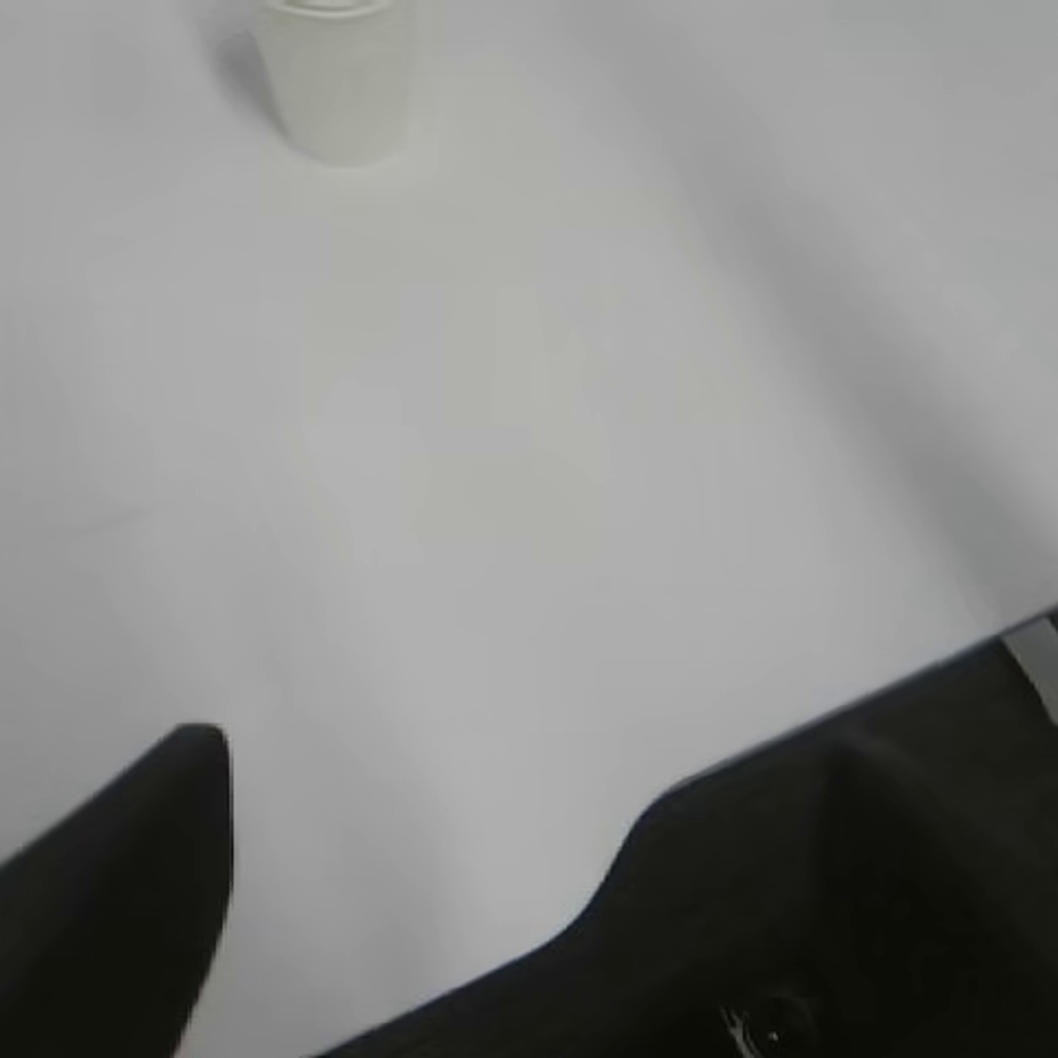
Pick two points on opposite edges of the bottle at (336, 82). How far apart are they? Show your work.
Physical size ~ 5.1 cm
Opposite edges: (272, 82), (408, 82)
Size in the image = 408 - 272 = 136 px
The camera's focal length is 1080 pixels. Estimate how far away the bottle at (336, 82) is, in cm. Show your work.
Distance = focal length * physical size / size in the image = 1080 * 5.1 / 136 = 40.5 cm
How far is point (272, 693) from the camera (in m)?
0.330
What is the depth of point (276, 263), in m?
0.410
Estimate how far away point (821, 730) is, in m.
0.340
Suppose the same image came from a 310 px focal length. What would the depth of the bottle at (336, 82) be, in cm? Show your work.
Distance = focal length * physical size / size in the image = 310 * 5.1 / 136 = 11.6 cm
